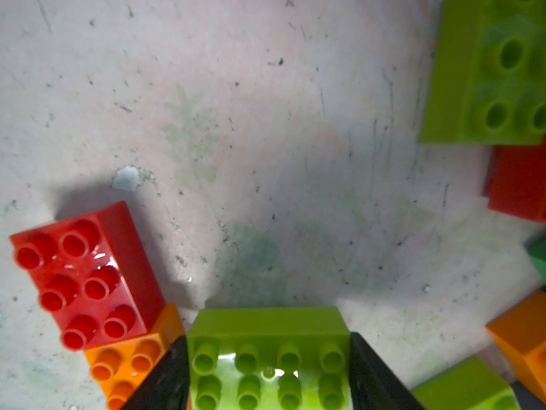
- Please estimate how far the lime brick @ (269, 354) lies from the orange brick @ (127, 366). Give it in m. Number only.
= 0.059
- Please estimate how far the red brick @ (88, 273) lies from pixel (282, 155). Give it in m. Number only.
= 0.085
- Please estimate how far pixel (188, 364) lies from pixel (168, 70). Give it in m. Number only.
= 0.106
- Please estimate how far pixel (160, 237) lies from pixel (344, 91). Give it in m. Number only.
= 0.096
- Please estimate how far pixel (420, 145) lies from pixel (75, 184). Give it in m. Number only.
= 0.146
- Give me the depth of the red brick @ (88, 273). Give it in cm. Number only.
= 8.0
